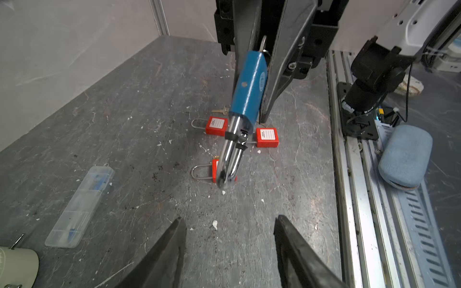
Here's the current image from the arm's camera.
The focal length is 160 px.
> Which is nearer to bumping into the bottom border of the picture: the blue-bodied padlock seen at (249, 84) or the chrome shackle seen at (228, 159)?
The chrome shackle
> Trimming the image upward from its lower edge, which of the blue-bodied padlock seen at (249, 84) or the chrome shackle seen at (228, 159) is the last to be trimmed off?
The blue-bodied padlock
